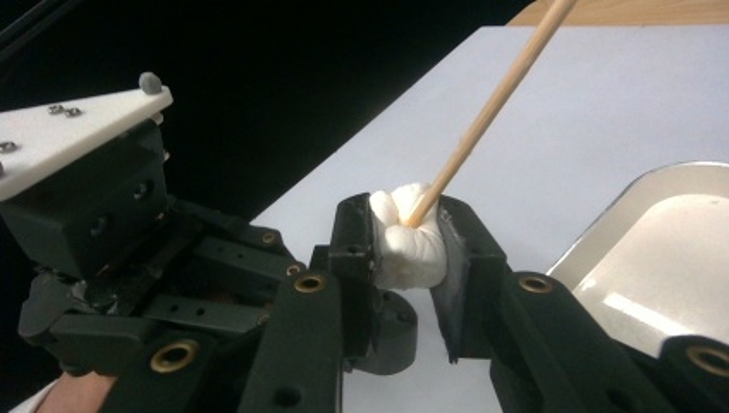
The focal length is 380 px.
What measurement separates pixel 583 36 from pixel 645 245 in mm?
244

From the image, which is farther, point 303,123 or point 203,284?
point 303,123

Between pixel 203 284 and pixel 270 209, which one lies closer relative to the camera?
pixel 203 284

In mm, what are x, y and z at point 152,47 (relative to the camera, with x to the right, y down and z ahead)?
(-477, -358, 836)

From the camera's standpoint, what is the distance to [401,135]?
1.322 ft

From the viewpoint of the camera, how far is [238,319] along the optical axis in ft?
0.40

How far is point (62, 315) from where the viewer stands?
0.399 feet

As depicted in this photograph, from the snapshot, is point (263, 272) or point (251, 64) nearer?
point (263, 272)

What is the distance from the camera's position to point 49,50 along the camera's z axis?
0.78 meters

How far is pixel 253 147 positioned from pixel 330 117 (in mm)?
229

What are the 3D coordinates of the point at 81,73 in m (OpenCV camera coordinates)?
(-0.614, -0.289, 0.807)

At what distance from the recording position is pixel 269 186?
3.504 ft

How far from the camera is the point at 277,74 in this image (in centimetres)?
95.7

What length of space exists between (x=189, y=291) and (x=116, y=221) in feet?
0.13

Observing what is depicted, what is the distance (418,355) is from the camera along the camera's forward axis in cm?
22.2

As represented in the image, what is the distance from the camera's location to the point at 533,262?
8.76 inches

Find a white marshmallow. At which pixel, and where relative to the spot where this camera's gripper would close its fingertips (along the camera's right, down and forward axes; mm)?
(411, 250), offset (2, 4, -25)

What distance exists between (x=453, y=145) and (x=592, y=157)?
0.388ft

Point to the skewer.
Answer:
(489, 112)
